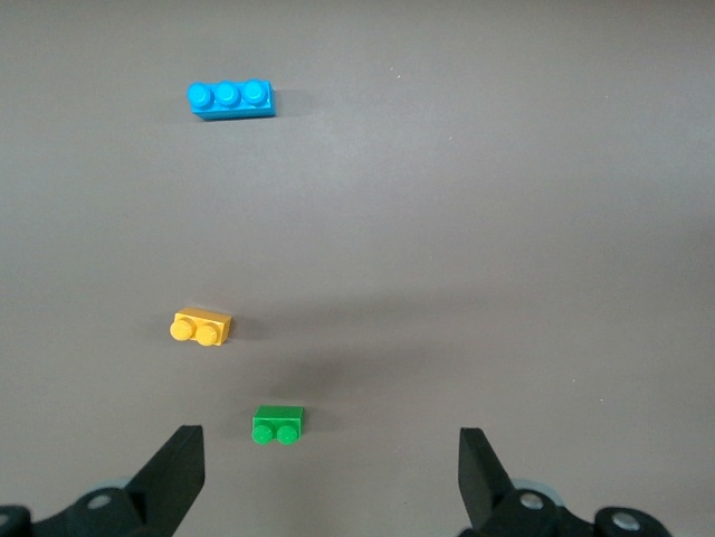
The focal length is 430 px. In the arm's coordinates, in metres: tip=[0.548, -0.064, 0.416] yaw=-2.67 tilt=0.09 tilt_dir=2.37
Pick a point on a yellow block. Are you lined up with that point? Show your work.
Yellow block: at (205, 327)
Going straight down, the gripper lands at: (344, 266)
Error right in the picture ≈ -0.175 m
Error up in the picture ≈ -0.063 m
Picture right, in the arm's axes = (cos(yaw), sin(yaw)) = (cos(-2.67), sin(-2.67)) = (-0.891, -0.454)
Picture up, in the arm's axes = (-sin(yaw), cos(yaw)) = (0.454, -0.891)
Move = error right · picture right + error up · picture up = -0.175 · (-0.891, -0.454) + (-0.063) · (0.454, -0.891) = (0.127, 0.136) m
Target = tip + move = (0.548, -0.064) + (0.127, 0.136) = (0.675, 0.072) m
Distance to move = √(0.127² + 0.136²) = 0.186 m
Lined up (within 0.02 m)? 0.186 ≥ 0.02, so no
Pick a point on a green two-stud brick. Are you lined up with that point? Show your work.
Green two-stud brick: at (279, 424)
Going straight down, the gripper lands at: (344, 266)
Error right in the picture ≈ -0.090 m
Error up in the picture ≈ -0.201 m
Picture right, in the arm's axes = (cos(yaw), sin(yaw)) = (cos(-2.67), sin(-2.67)) = (-0.891, -0.454)
Picture up, in the arm's axes = (-sin(yaw), cos(yaw)) = (0.454, -0.891)
Move = error right · picture right + error up · picture up = -0.090 · (-0.891, -0.454) + (-0.201) · (0.454, -0.891) = (-0.011, 0.220) m
Target = tip + move = (0.548, -0.064) + (-0.011, 0.220) = (0.537, 0.156) m
Distance to move = √((-0.011)² + 0.220²) = 0.220 m
Lined up (within 0.02 m)? 0.220 ≥ 0.02, so no
